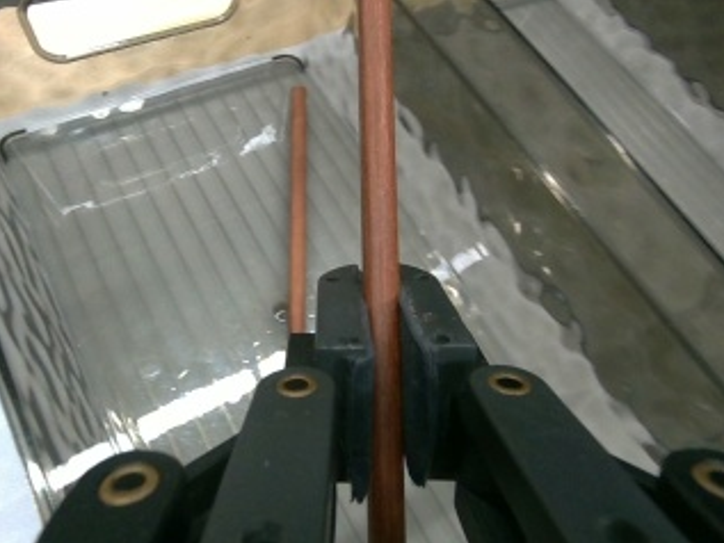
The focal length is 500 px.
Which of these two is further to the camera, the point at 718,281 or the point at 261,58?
the point at 261,58

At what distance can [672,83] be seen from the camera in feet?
0.96

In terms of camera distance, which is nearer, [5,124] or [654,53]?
[5,124]

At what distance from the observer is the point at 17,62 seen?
19.6cm

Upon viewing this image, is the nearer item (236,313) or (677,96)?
(236,313)

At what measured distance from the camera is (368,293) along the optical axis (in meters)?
0.10

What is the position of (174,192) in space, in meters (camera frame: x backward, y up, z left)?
(-0.211, 0.034, 0.082)

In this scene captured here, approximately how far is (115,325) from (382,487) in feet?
0.45

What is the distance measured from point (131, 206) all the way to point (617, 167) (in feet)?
0.61

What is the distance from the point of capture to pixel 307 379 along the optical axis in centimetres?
7.3

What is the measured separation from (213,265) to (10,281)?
76mm

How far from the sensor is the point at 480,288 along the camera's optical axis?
0.21 metres

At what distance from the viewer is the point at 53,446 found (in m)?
0.11

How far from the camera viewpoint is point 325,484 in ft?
0.17

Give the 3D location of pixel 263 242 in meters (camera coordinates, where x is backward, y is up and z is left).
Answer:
(-0.209, 0.012, 0.042)

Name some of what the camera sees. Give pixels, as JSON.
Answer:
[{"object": "reddish-brown chopstick", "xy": [375, 169]}]

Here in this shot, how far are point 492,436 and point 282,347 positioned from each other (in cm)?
13.6

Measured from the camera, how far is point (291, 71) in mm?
255
